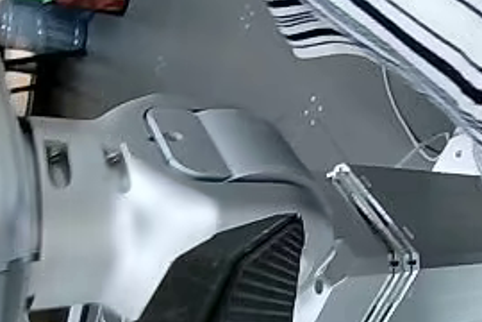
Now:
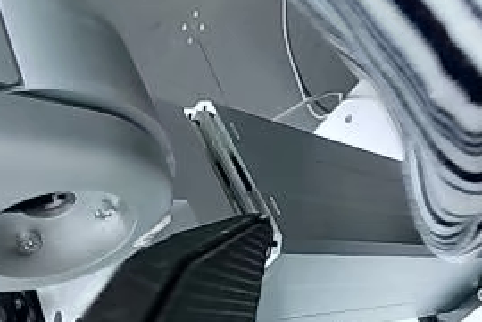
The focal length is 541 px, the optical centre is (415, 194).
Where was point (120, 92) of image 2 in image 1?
[289, 167]
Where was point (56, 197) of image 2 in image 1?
hidden
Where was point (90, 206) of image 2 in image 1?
hidden
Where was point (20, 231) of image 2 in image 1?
hidden
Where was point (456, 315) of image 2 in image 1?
out of view
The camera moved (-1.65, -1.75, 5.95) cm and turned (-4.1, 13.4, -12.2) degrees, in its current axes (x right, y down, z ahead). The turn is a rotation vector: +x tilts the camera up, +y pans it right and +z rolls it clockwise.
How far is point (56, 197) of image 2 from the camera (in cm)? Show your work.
Same point in image 1: hidden, so can't triangulate
Estimated depth ≈ 21.2 cm
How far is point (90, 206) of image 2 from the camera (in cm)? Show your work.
Same point in image 1: hidden, so can't triangulate
Estimated depth ≈ 21.9 cm
